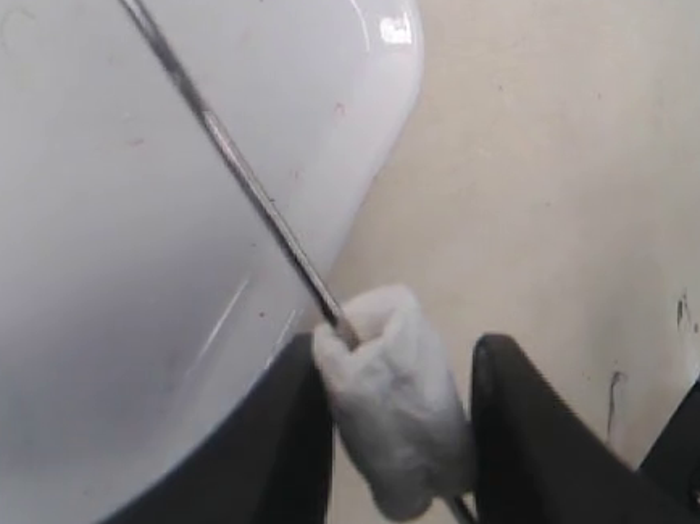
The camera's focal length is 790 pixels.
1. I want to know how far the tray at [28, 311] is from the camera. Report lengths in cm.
16.5 cm
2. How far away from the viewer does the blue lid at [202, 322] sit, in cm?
I can't tell, because I don't see any blue lid.
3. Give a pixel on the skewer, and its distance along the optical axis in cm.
[221, 144], 20.0 cm
